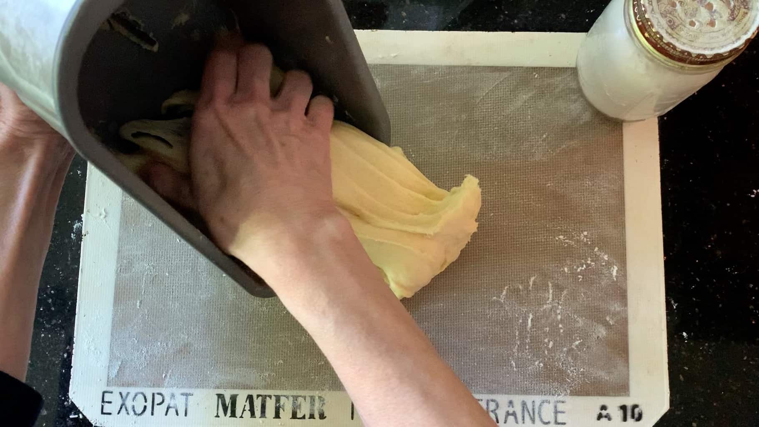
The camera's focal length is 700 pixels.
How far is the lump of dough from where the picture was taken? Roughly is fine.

41cm

